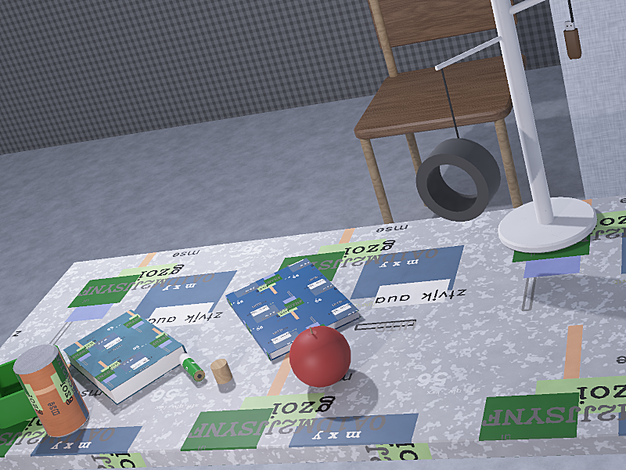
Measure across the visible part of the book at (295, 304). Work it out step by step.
True span: about 15.2 cm
Endpoints: (246, 328), (334, 286)
Apparent span = sqrt((334 - 246)^2 + (328 - 286)^2) = 98 px
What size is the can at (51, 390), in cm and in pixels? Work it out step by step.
True span: about 13.3 cm
Endpoints: (30, 348), (72, 432)
Apparent span = sqrt((72 - 30)^2 + (432 - 348)^2) = 94 px
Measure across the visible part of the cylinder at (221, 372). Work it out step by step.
True span: about 3.4 cm
Endpoints: (216, 360), (225, 382)
Apparent span = sqrt((225 - 216)^2 + (382 - 360)^2) = 24 px
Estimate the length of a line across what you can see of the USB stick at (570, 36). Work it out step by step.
True span: about 5.1 cm
Endpoints: (568, 21), (575, 58)
Apparent span = sqrt((575 - 568)^2 + (58 - 21)^2) = 38 px
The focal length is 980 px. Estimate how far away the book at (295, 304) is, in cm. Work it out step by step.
Distance from the camera = focal length * true span / apparent span = 980 * 15.2 / 98 = 152.0 cm
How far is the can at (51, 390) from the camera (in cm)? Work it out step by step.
Distance from the camera = focal length * true span / apparent span = 980 * 13.3 / 94 = 138.7 cm
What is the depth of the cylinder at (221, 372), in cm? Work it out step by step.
Distance from the camera = focal length * true span / apparent span = 980 * 3.4 / 24 = 138.8 cm
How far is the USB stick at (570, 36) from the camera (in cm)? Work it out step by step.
Distance from the camera = focal length * true span / apparent span = 980 * 5.1 / 38 = 131.5 cm
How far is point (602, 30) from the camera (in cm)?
235.0
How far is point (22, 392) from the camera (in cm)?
144.4
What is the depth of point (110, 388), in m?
1.420
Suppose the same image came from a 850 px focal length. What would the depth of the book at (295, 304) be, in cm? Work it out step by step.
Distance from the camera = focal length * true span / apparent span = 850 * 15.2 / 98 = 131.8 cm
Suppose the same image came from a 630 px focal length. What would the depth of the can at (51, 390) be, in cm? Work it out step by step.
Distance from the camera = focal length * true span / apparent span = 630 * 13.3 / 94 = 89.1 cm
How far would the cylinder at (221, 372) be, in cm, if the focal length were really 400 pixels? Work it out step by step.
Distance from the camera = focal length * true span / apparent span = 400 * 3.4 / 24 = 56.7 cm
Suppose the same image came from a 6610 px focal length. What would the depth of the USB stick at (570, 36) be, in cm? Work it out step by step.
Distance from the camera = focal length * true span / apparent span = 6610 * 5.1 / 38 = 887.1 cm
